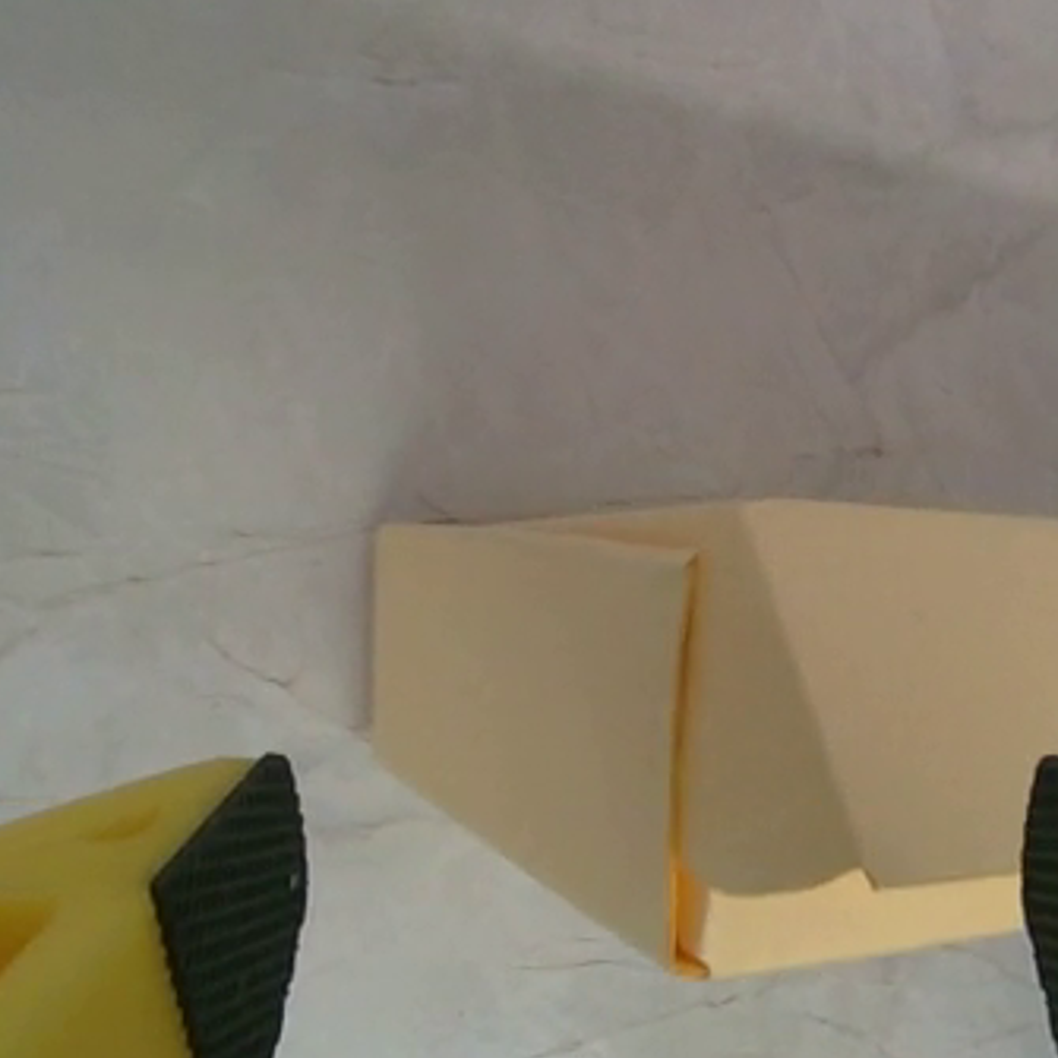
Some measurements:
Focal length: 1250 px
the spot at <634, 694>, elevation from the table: 3.5 inches
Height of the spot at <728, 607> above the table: 4.0 inches
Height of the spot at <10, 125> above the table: 0.0 inches
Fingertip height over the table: 5.3 inches
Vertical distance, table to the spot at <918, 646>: 4.3 inches
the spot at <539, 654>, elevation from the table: 2.5 inches
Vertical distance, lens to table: 8.6 inches
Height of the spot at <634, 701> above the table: 3.5 inches
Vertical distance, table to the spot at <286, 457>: 0.0 inches
